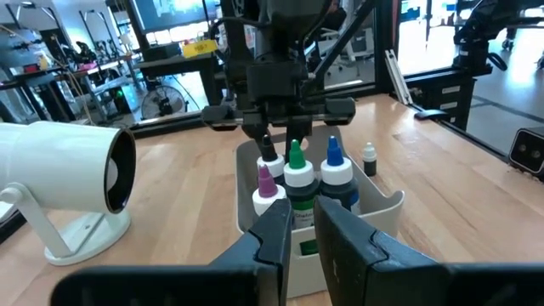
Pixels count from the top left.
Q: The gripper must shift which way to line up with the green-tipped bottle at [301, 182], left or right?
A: Right
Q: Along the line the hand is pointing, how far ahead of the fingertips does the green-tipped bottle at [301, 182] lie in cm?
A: About 12.3 cm
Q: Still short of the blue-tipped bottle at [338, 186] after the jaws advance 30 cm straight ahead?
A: No
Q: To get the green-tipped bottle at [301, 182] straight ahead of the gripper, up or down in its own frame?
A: Down
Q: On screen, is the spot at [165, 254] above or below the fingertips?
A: Below
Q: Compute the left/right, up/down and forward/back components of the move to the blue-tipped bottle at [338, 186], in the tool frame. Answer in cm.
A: Right 4.5 cm, down 5.0 cm, forward 11.9 cm
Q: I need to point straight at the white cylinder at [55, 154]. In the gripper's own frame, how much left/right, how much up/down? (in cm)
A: Left 24.4 cm, down 4.2 cm
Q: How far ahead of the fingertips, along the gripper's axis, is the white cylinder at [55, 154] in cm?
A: About 17.7 cm
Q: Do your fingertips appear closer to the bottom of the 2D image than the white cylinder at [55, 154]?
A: Yes
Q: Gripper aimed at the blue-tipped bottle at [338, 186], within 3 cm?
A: No
